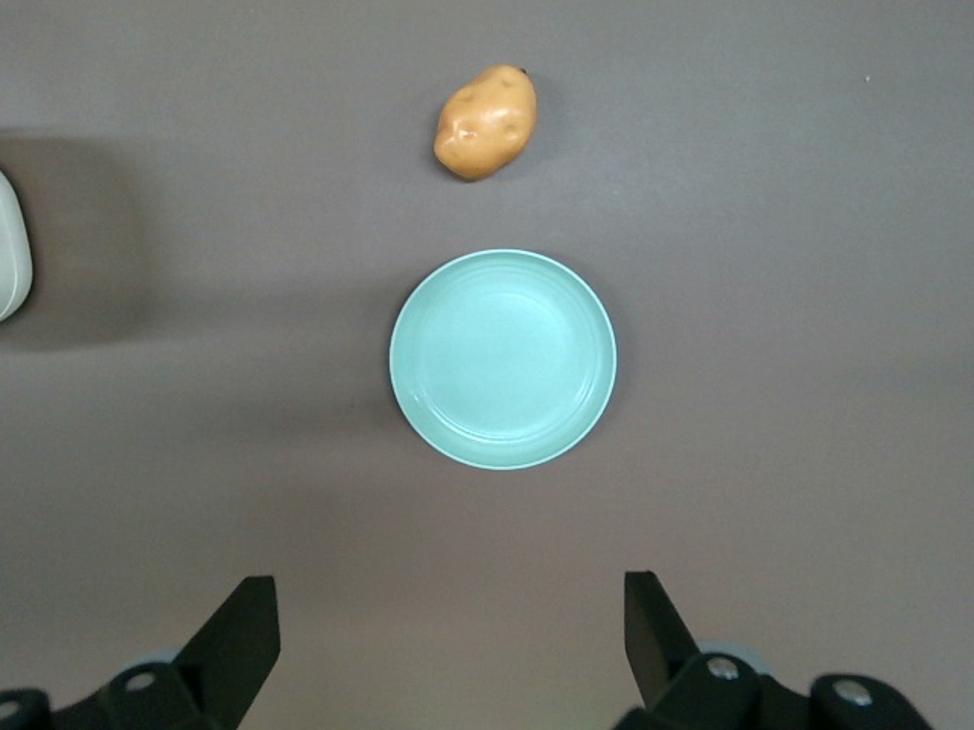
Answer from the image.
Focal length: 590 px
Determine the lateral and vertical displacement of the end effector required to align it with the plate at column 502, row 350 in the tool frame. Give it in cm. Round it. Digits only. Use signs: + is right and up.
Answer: +2, +2
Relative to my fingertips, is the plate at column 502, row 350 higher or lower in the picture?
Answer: higher
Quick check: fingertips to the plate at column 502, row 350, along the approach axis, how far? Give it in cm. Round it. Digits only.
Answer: 37
